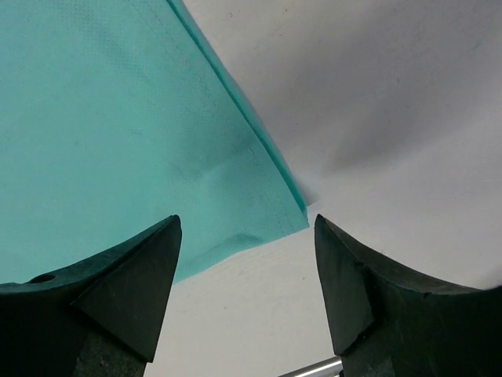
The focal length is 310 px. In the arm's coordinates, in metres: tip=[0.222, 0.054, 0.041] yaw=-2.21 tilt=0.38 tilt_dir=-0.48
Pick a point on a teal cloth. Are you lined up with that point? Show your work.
Teal cloth: pixel (129, 129)
Going straight down, the gripper lands at: (252, 189)
Error right in the picture ≈ -0.065 m
Error up in the picture ≈ 0.036 m
Picture right, in the arm's axes = (cos(yaw), sin(yaw)) = (cos(-2.21), sin(-2.21)) = (-0.597, -0.803)
Picture up, in the arm's axes = (-sin(yaw), cos(yaw)) = (0.803, -0.597)
Move = error right × picture right + error up × picture up = -0.065 × (-0.597, -0.803) + 0.036 × (0.803, -0.597) = (0.068, 0.031) m
Goal = tip + move = (0.222, 0.054) + (0.068, 0.031) = (0.290, 0.085) m
Length of the move = √(0.068² + 0.031²) = 0.075 m
Lined up (within 0.02 m)? 0.075 ≥ 0.02, so no
